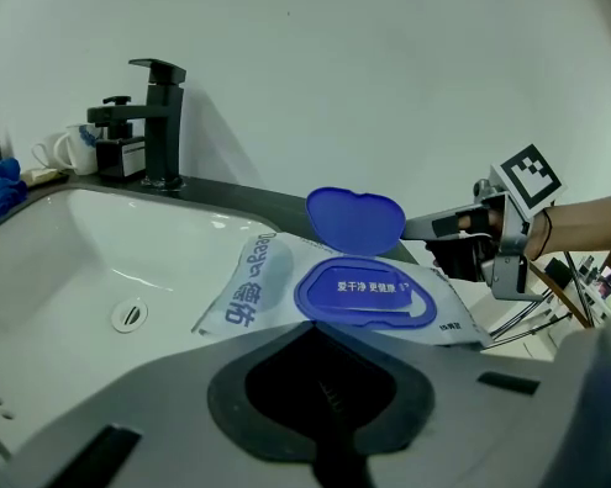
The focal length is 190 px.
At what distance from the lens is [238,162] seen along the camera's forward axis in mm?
294

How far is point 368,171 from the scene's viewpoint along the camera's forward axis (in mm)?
315

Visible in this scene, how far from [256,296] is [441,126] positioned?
407mm

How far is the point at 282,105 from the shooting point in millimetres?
245

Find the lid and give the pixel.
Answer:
(356,221)

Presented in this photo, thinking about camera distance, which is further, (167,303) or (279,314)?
(167,303)

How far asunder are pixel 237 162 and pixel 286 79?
0.157 meters

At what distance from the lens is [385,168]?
311 millimetres

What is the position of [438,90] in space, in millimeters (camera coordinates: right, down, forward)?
(235, -268, 222)

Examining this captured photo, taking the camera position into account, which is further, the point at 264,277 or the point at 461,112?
the point at 461,112

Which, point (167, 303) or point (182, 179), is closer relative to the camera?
point (167, 303)

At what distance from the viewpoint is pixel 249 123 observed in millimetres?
259

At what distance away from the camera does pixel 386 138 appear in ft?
0.917

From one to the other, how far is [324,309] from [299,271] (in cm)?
3.3

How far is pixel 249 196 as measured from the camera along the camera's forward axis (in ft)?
0.953

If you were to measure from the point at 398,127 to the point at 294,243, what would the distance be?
286mm

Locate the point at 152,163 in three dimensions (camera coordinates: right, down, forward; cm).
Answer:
(-23.0, -11.8, 21.8)

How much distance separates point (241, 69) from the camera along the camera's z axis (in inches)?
8.14
